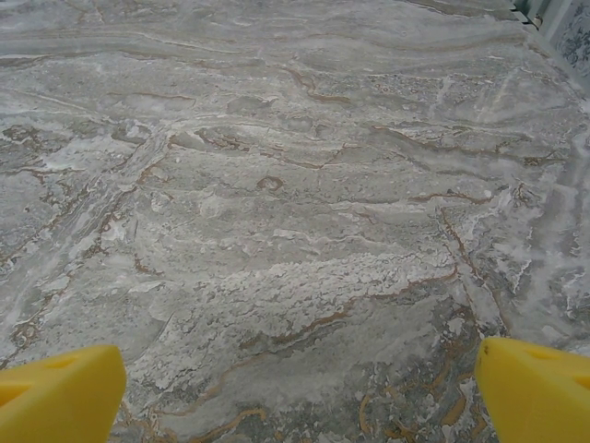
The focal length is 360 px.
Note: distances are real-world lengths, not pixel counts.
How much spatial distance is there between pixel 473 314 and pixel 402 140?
0.118 meters

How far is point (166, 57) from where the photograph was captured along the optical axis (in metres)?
0.296

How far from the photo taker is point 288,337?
0.511 ft

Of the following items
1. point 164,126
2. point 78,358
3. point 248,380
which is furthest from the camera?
point 164,126

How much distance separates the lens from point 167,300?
0.166 m

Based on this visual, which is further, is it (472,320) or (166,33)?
(166,33)

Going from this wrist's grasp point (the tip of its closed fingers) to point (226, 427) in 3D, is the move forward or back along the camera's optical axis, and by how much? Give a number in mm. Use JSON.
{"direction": "forward", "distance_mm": 42}

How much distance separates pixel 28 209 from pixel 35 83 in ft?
0.441

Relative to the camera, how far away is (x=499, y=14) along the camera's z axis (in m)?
0.342

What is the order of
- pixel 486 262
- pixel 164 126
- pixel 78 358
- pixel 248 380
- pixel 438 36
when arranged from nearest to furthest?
pixel 78 358, pixel 248 380, pixel 486 262, pixel 164 126, pixel 438 36

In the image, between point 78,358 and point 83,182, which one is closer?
point 78,358

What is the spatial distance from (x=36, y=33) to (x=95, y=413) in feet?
1.221

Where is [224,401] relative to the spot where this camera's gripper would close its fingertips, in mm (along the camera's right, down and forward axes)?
(-29, 35, 47)

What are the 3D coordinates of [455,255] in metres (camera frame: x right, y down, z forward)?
(0.080, 0.017, 0.180)

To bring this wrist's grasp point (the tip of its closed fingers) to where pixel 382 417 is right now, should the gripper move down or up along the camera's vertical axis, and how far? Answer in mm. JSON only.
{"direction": "down", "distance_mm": 39}

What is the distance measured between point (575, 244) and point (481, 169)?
63 mm

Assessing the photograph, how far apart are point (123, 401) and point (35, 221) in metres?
0.115

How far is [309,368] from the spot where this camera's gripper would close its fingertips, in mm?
60

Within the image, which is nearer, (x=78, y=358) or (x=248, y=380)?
(x=78, y=358)

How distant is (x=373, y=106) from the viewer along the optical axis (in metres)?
0.255

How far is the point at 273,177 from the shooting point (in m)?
0.213

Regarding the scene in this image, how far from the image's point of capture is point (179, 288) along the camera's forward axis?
6.69 inches

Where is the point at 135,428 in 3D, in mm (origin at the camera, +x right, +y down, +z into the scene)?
(-61, 78, 135)

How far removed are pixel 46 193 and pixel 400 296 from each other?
204 millimetres

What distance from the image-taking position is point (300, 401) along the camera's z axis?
5.53 inches

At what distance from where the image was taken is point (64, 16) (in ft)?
1.126

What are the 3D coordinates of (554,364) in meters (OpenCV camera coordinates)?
(0.053, 0.029, 0.074)
